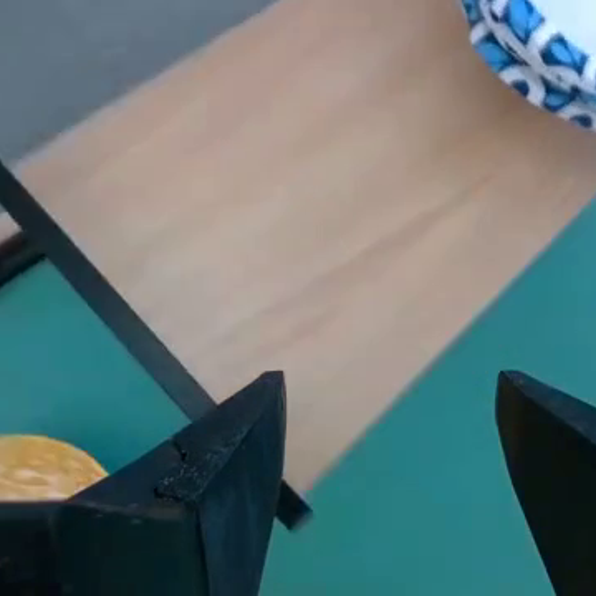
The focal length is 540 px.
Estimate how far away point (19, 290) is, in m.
0.371
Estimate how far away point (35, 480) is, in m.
0.325
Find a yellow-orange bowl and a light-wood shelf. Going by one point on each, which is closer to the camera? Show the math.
Yellow-orange bowl: pixel (9, 469), depth ≈ 31.6 cm
Light-wood shelf: pixel (307, 232), depth ≈ 27.1 cm
Compare the depths: 27.1 < 31.6
Answer: light-wood shelf
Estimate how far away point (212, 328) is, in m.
0.249
